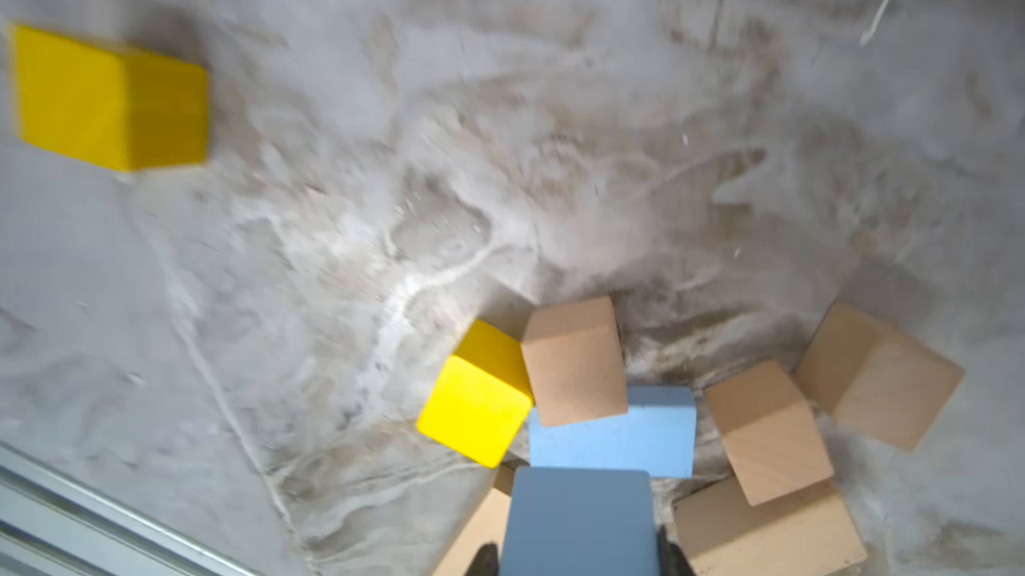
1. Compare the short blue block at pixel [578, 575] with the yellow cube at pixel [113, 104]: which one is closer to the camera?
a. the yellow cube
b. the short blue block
b
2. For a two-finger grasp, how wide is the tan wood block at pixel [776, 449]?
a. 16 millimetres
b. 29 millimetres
b
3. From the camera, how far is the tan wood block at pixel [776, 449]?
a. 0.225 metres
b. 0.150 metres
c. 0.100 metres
b
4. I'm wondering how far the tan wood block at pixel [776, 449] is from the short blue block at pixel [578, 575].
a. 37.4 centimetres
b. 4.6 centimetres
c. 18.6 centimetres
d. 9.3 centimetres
d
